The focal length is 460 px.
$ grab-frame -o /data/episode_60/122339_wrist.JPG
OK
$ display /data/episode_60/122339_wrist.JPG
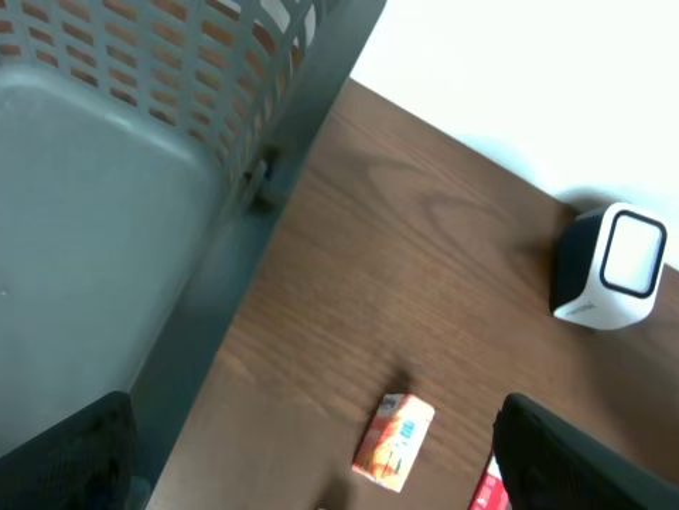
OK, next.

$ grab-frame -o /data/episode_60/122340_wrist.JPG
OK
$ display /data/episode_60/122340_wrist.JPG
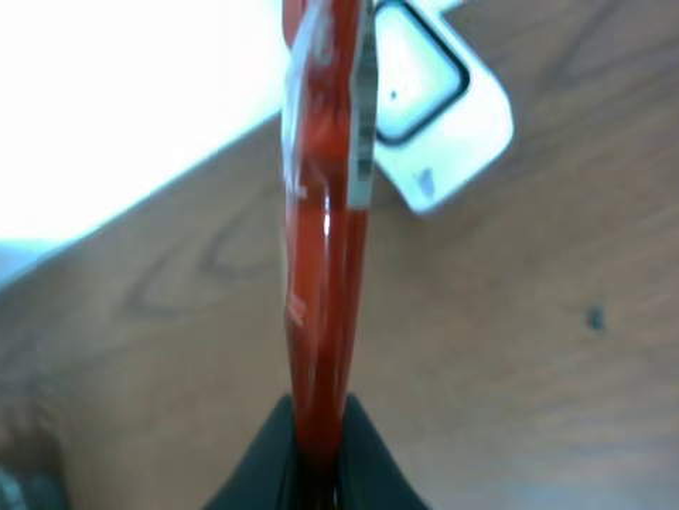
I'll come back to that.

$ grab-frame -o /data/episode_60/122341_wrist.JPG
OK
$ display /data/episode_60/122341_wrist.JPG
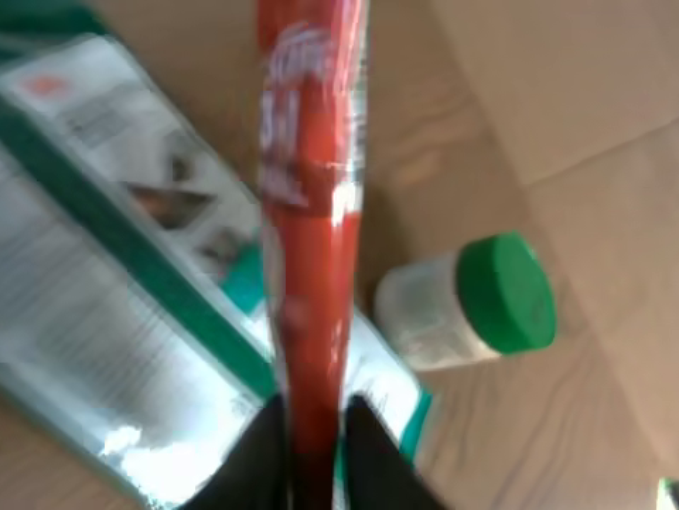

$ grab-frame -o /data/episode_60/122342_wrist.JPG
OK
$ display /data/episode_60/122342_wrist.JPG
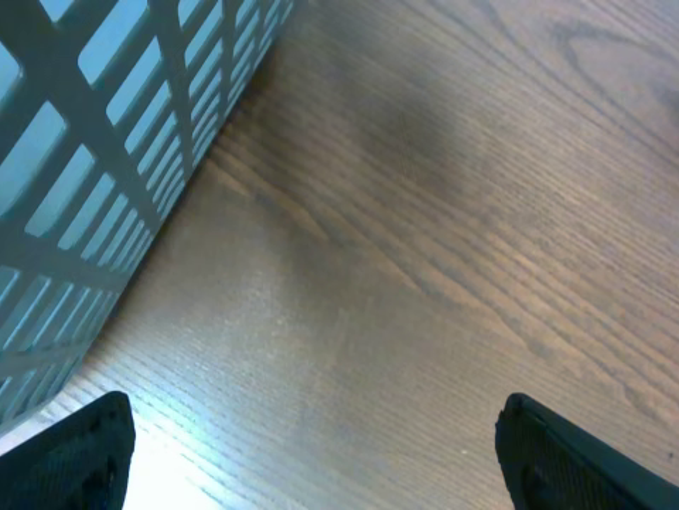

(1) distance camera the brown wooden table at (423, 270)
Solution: 33.1 centimetres
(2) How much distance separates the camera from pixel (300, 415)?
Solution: 29.8 centimetres
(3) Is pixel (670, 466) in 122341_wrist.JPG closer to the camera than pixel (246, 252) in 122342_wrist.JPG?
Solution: no
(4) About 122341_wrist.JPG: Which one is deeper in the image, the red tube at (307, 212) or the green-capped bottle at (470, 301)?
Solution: the green-capped bottle
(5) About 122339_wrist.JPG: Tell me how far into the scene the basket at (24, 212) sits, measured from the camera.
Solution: 31.5 centimetres
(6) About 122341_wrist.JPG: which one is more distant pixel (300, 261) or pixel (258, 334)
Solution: pixel (258, 334)
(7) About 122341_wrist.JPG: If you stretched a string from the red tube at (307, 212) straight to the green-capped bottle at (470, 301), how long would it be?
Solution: 18.7 centimetres
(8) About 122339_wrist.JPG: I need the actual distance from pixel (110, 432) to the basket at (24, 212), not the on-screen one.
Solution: 30.4 centimetres
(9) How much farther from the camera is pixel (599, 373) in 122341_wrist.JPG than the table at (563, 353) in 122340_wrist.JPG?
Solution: 24.4 centimetres
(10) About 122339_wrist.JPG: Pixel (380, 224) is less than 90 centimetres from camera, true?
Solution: yes
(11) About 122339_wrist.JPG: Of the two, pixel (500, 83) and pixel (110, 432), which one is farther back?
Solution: pixel (500, 83)
